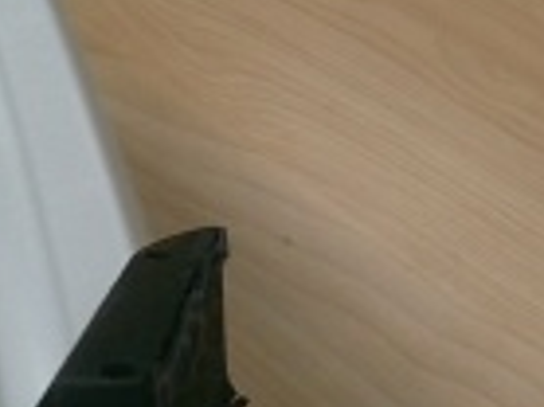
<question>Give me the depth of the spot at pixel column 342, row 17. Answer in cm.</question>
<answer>Roughly 39.6 centimeters.</answer>
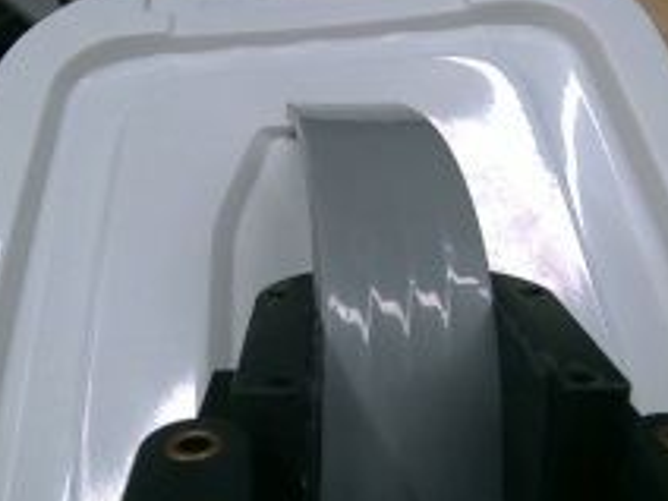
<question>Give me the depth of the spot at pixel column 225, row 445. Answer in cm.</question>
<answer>Roughly 6.6 centimeters.</answer>
